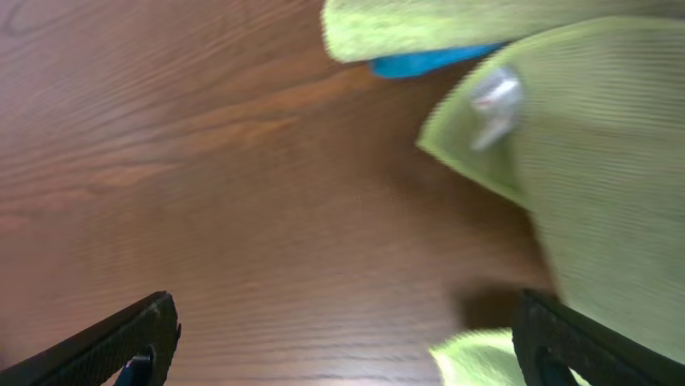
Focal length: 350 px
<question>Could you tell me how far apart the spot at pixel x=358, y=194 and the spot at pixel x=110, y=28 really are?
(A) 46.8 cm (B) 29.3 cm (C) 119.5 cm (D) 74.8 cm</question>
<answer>(B)</answer>
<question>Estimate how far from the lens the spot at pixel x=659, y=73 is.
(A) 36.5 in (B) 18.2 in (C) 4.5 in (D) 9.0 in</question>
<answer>(C)</answer>
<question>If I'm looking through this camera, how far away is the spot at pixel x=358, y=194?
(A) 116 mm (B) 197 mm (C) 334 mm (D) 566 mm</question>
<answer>(B)</answer>
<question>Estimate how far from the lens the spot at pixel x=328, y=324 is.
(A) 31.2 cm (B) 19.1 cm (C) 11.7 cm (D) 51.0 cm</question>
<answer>(B)</answer>
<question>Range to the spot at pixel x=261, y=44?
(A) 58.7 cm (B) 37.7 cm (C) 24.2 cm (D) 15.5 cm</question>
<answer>(C)</answer>
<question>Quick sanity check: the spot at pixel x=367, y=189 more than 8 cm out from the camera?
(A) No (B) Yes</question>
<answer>(B)</answer>
